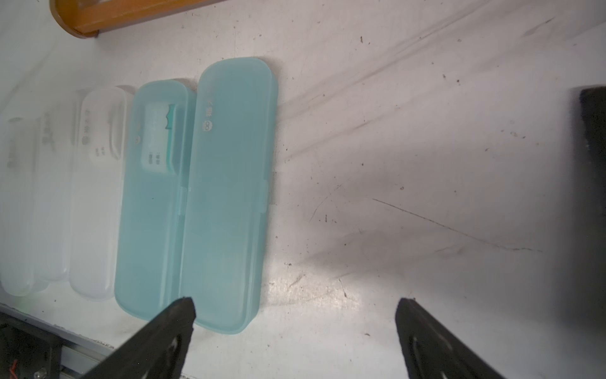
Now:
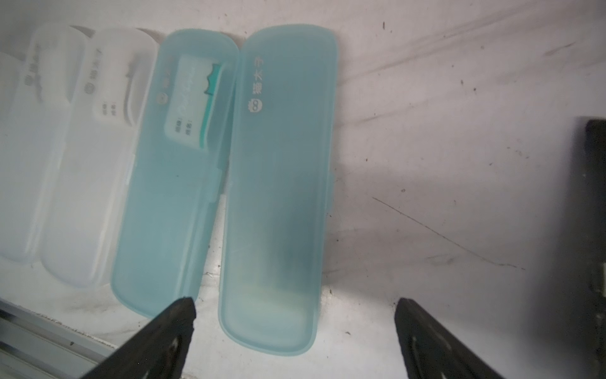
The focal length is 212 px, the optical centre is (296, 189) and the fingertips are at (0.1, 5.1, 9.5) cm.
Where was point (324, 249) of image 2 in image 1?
[333, 254]
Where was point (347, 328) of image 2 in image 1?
[366, 330]
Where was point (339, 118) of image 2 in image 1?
[330, 130]
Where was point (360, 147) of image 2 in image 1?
[355, 153]
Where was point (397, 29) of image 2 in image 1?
[374, 40]
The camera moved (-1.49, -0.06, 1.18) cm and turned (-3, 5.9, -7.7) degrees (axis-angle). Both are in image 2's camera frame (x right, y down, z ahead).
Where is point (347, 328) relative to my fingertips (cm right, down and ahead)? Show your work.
Match in image 1: (366, 330)
Lens distortion: small
With the camera's turn undone = (366, 330) rotated by (3, -5.9, 7.7) degrees = (323, 318)
Parallax in x = 323 - 347 = -24 px
Pixels from centre = 323 - 296 = 27 px
Depth = (focal length · move right - pixels from centre · move ahead) / parallax = (212 · (-1.49) - 27 · 1.18) / (-24) = (-315.88 - 31.86) / (-24) = -347.74 / (-24) = 14.5 cm
Right of the camera ≈ 3.5 cm
Down from the camera ≈ 8.9 cm
Offset = (right, down, depth) - fingertips = (3.5, 8.9, 14.5) - (0.1, 5.1, 9.5) = (3.4, 3.8, 5.0) cm
Between the fingers? no
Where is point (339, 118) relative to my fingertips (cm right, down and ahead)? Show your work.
Match in image 1: (330, 130)
Lens distortion: small
With the camera's turn undone = (330, 130) rotated by (3, -5.9, 7.7) degrees = (317, 122)
Parallax in x = 317 - 339 = -22 px
Pixels from centre = 317 - 296 = 21 px
Depth = (focal length · move right - pixels from centre · move ahead) / parallax = (212 · (-1.49) - 21 · 1.18) / (-22) = (-315.88 - 24.78) / (-22) = -340.66 / (-22) = 15.5 cm
Right of the camera ≈ 3.1 cm
Down from the camera ≈ -4.8 cm
Offset = (right, down, depth) - fingertips = (3.1, -4.8, 15.5) - (0.1, 5.1, 9.5) = (3.0, -9.9, 6.0) cm
Between the fingers? no
